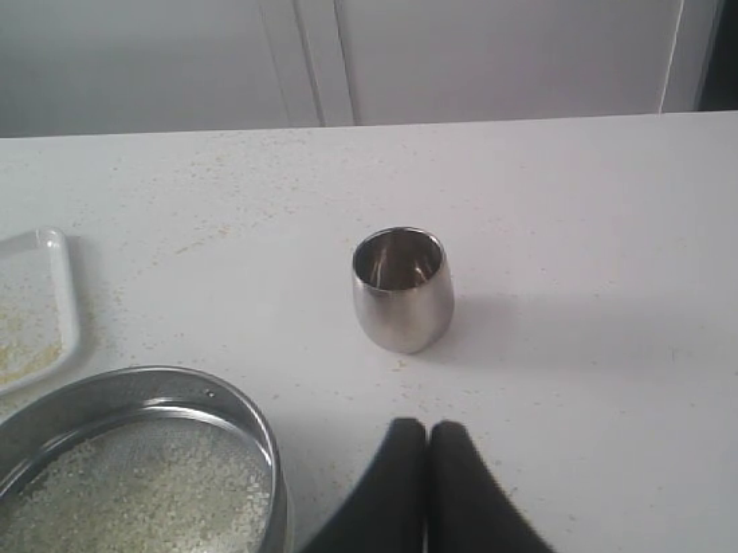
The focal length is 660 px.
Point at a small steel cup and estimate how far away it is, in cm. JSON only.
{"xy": [400, 271], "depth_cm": 50.3}
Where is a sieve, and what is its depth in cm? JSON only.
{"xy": [153, 450], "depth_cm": 46.0}
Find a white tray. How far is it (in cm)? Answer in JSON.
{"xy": [40, 328], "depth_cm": 55.4}
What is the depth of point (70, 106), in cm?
119.9
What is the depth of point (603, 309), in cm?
51.6
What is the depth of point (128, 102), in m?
1.18
